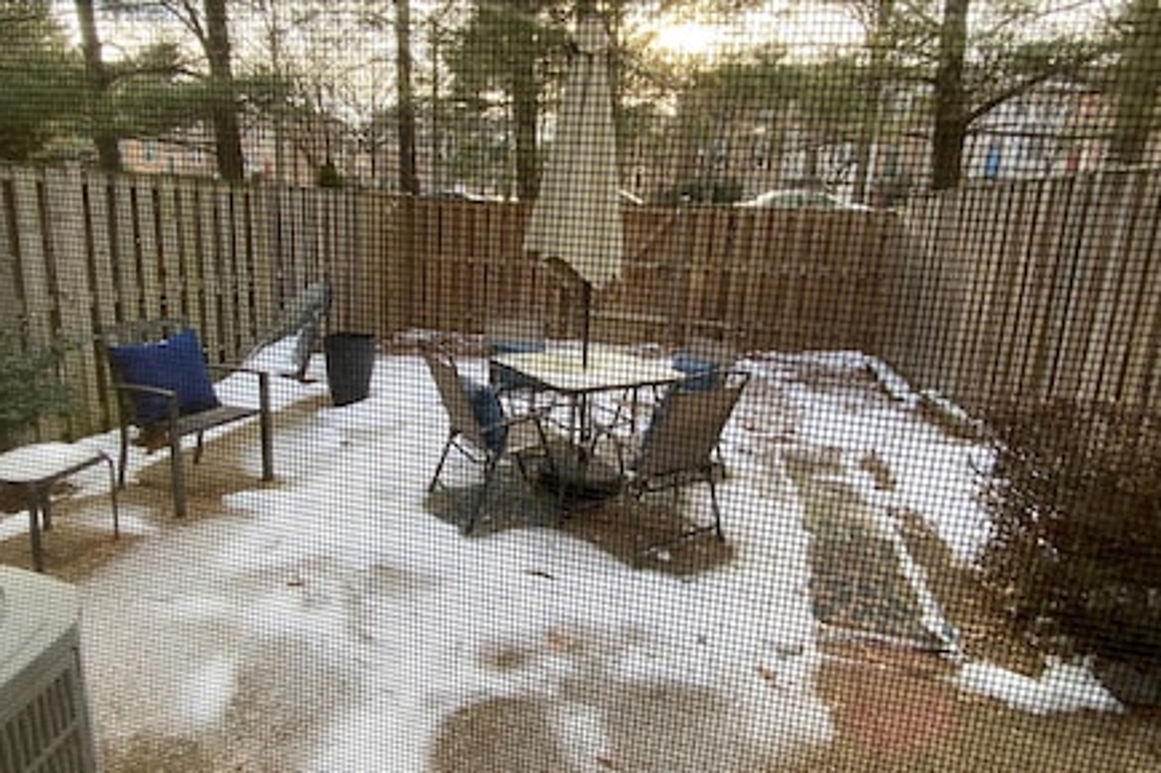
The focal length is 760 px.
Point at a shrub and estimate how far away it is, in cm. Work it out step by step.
Pixel: (1108, 525)
Edges: (1098, 656), (1122, 410)
Span in the image = sqrt((1122 - 1098)^2 + (656 - 410)^2) = 247 px
True span: about 85.2 cm
Distance = focal length * true span / span in the image = 760 * 85.2 / 247 = 262.2 cm
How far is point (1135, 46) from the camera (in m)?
1.798
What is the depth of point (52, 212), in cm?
381.8
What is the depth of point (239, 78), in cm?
209.6
